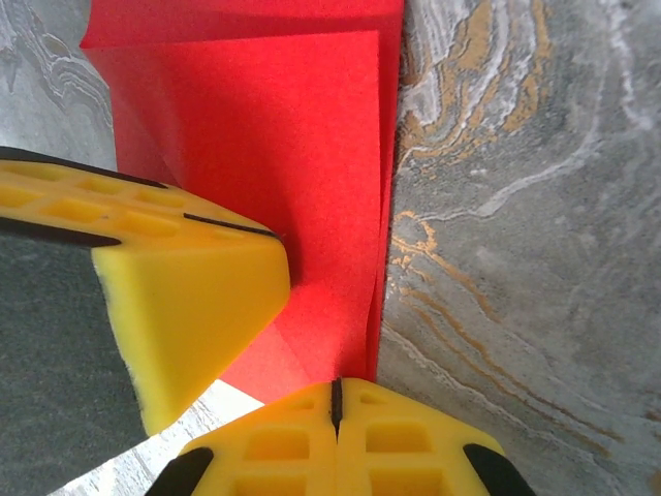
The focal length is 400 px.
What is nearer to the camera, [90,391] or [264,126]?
[90,391]

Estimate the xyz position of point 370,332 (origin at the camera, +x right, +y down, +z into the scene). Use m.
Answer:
(0.008, 0.018, 0.086)

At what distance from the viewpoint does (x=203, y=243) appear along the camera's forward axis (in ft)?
0.241

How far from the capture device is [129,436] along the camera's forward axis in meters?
0.070

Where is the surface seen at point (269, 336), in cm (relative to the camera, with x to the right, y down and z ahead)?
(-1.6, 2.2, 10.3)

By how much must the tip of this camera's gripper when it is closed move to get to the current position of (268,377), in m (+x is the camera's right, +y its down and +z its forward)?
(-0.018, -0.001, 0.014)

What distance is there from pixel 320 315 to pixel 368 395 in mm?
20

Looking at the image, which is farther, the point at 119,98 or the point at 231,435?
the point at 119,98

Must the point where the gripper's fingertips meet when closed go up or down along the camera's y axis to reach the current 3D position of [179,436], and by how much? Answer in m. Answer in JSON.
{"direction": "down", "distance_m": 0.032}

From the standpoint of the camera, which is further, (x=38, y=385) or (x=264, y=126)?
(x=264, y=126)

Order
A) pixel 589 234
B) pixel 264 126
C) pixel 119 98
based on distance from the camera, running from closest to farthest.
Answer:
1. pixel 589 234
2. pixel 264 126
3. pixel 119 98

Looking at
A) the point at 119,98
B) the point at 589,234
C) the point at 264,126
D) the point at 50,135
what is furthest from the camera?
the point at 50,135

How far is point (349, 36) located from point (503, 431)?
0.079m

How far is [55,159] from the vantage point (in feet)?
0.316

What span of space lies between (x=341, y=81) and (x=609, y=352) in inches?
2.55

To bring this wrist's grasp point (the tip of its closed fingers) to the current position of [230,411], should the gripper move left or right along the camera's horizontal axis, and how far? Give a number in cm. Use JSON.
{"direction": "left", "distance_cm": 3.2}

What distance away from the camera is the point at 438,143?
7.1 centimetres

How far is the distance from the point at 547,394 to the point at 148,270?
70 mm

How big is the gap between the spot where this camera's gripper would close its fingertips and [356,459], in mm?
34

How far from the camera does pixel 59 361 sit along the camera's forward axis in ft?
0.203

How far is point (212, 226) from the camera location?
0.084 metres

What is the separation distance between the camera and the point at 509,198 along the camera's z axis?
0.067 meters

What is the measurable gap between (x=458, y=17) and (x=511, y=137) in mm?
21

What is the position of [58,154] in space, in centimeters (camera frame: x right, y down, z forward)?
(-10.0, -3.4, 14.6)

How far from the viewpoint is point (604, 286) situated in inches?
2.43

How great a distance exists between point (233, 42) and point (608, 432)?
0.335ft

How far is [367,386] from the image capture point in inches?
3.35
